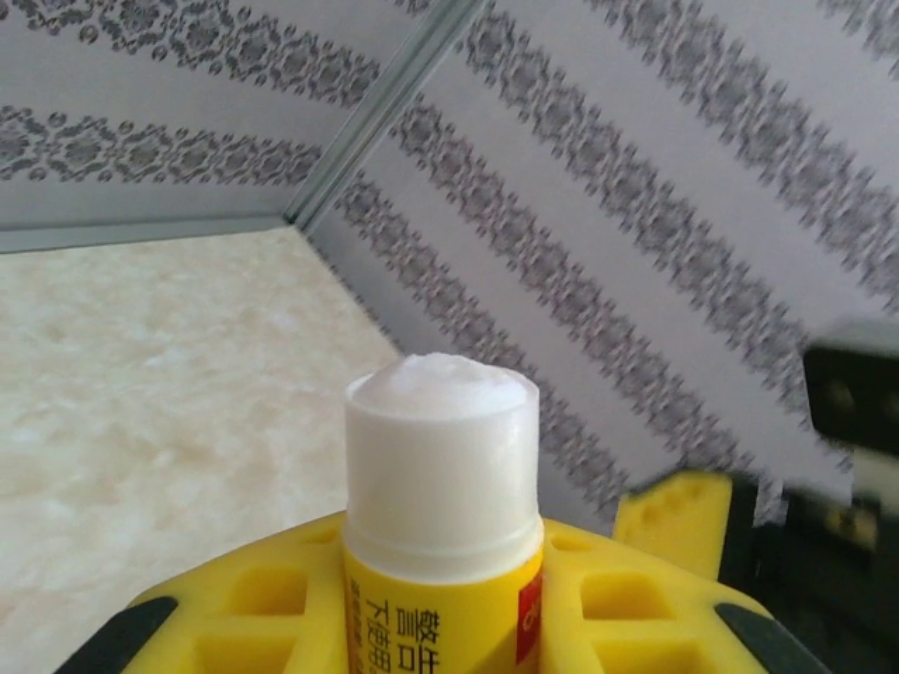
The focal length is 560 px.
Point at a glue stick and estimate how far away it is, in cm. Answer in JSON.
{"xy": [444, 525], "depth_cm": 5.7}
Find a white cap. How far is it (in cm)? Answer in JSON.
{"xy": [441, 427], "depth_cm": 5.6}
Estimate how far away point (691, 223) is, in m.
0.61
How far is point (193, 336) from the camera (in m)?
0.52
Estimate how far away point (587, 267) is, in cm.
67.1
